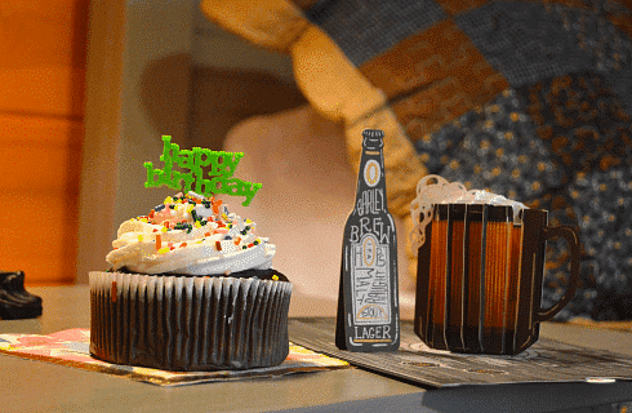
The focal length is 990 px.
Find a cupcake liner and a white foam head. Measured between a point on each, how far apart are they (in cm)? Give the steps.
Cupcake liner: at (188, 322), depth ≈ 33.0 cm
White foam head: at (448, 196), depth ≈ 40.0 cm
Offset in the image plane ≈ 10.5 cm
Depth offset = 40.0 - 33.0 = 7.0 cm
Straight-line distance = √(offset in the image plane² + depth offset²) = √(10.5² + 7.0²) = 12.6 cm
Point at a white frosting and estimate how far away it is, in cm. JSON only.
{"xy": [190, 240], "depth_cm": 34.5}
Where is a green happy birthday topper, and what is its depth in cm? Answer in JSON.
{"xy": [196, 172], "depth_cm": 36.0}
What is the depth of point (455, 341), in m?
0.38
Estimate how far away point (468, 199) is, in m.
0.39
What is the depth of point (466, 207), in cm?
38.3
